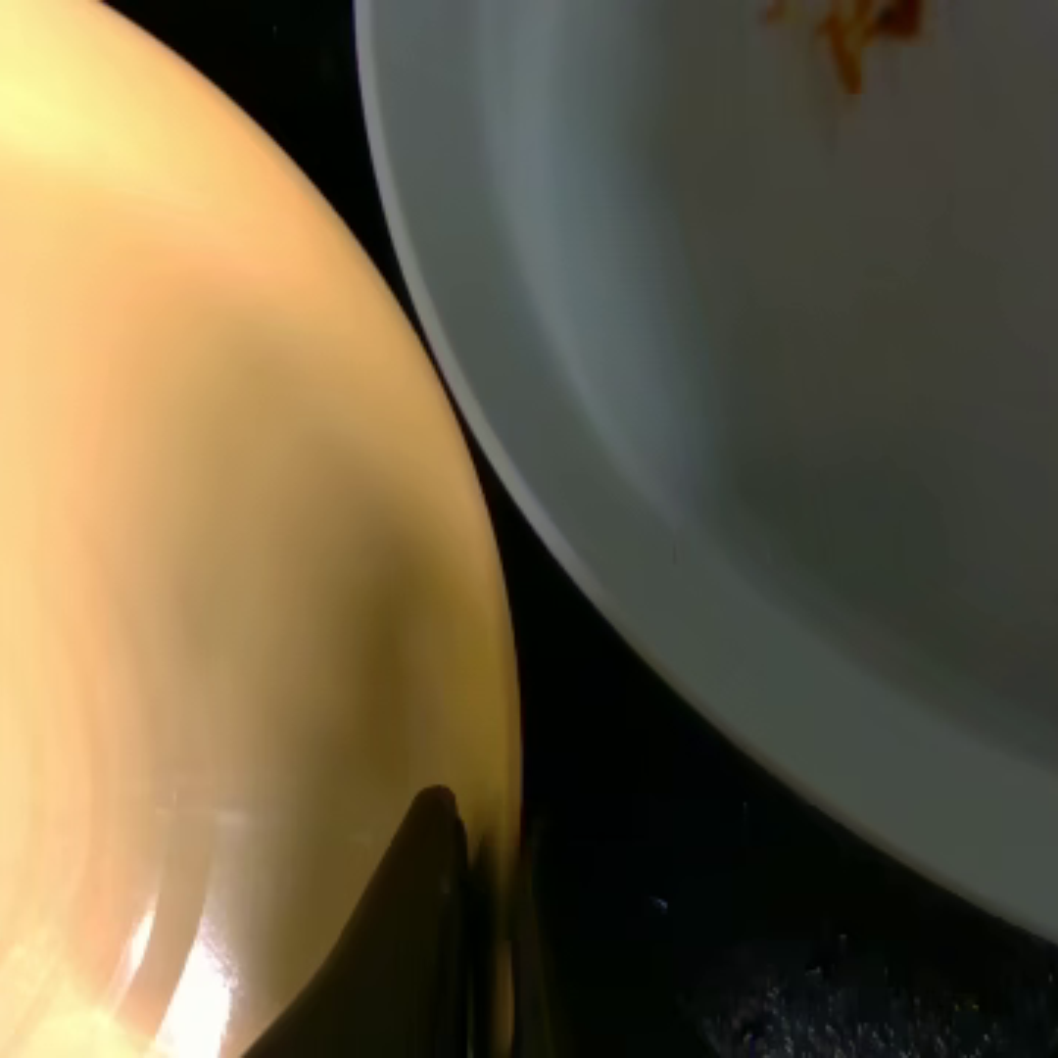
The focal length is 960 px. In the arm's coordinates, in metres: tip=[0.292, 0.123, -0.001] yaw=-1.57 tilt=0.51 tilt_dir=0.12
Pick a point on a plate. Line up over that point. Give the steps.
Plate: pixel (927, 351)
Going straight down, the gripper lands at: (476, 866)
Offset right in the image ≈ 0.045 m
Offset up in the image ≈ 0.053 m
Image right, in the arm's axes = (cos(yaw), sin(yaw)) = (cos(-1.57), sin(-1.57)) = (0.001, -1.000)
Image up, in the arm's axes = (-sin(yaw), cos(yaw)) = (1.000, 0.001)
Move = offset right * image right + offset up * image up = 0.045 * (0.001, -1.000) + 0.053 * (1.000, 0.001) = (0.053, -0.045) m
Goal = tip + move = (0.292, 0.123) + (0.053, -0.045) = (0.345, 0.078) m
Length of the move = sqrt(0.053^2 + (-0.045)^2) = 0.070 m
Lined up already (within 0.02 m)? 0.070 >= 0.02, so no
